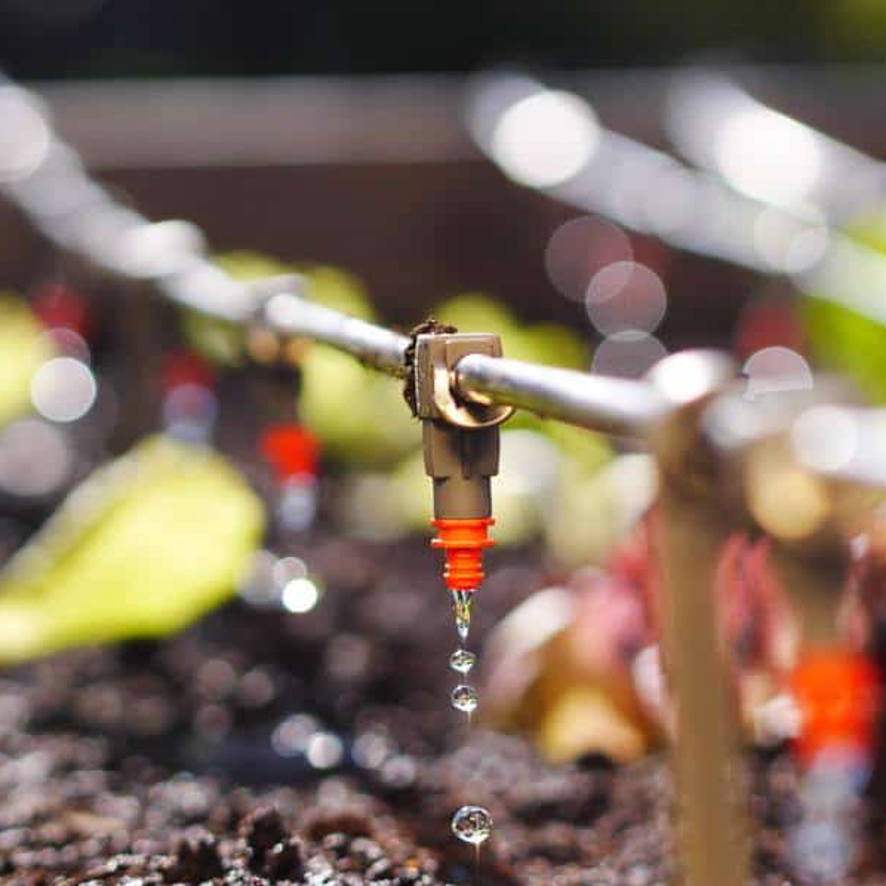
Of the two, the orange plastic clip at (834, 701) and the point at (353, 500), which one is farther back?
The point at (353, 500)

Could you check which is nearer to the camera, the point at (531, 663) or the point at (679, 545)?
The point at (679, 545)

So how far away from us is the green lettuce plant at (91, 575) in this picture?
About 14.7 inches

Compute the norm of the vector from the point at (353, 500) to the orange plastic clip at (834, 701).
About 6.5 inches

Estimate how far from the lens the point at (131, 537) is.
About 14.7 inches

